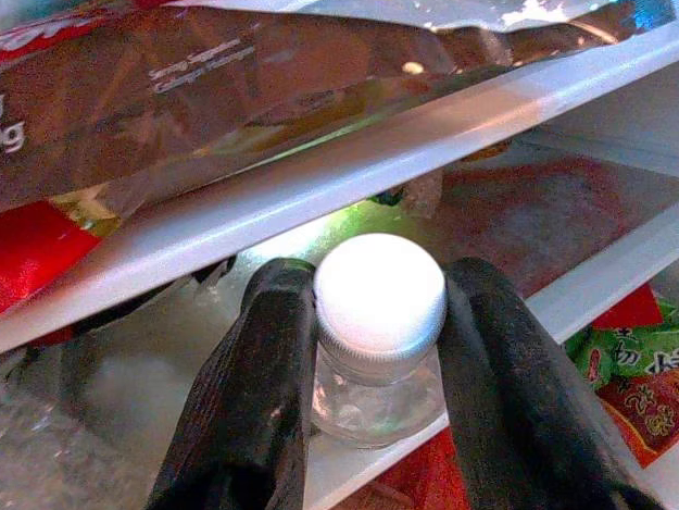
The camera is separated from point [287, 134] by 0.104m.
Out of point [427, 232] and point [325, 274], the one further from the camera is point [427, 232].
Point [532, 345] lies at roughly 0.065m from the camera.
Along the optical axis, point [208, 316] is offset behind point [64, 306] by 0.274m.
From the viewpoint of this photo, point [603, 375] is 0.383m away.
